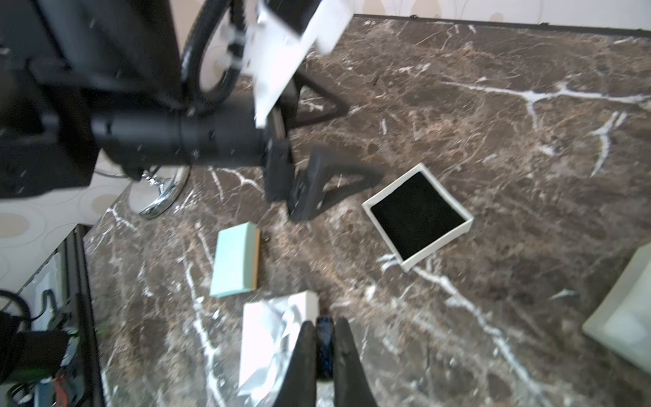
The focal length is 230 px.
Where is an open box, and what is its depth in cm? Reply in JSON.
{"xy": [439, 244], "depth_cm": 20.9}
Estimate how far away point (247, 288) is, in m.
0.27
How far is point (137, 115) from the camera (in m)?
0.15
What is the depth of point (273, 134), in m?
0.16
